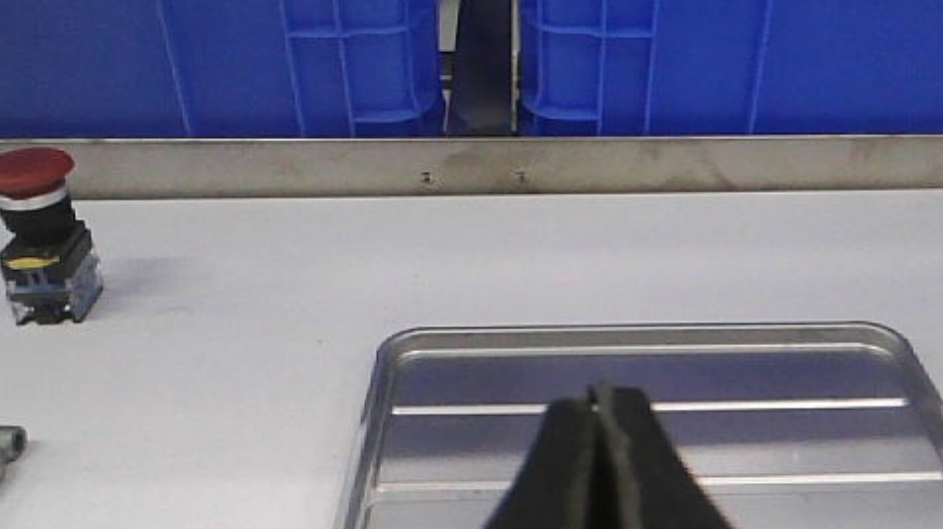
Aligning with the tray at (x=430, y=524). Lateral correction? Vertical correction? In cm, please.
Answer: Left: 5.8 centimeters, down: 15.9 centimeters.
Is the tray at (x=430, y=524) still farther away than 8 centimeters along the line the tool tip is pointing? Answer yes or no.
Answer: Yes.
